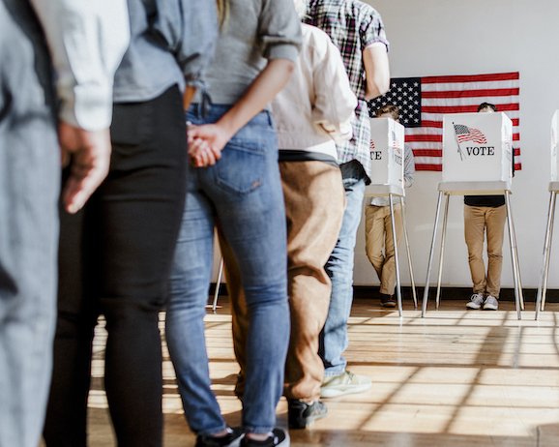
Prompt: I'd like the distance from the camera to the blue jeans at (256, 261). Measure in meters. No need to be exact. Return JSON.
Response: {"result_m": 2.83}

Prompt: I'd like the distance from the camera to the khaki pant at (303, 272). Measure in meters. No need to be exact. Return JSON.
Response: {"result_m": 3.29}

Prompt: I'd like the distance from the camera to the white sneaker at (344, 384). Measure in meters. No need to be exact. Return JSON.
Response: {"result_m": 3.80}

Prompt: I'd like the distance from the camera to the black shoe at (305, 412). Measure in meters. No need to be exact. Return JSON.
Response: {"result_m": 3.30}

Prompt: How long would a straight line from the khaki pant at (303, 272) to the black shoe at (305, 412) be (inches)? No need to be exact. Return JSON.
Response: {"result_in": 22}

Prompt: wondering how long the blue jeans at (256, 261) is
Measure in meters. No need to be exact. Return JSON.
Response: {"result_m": 1.09}

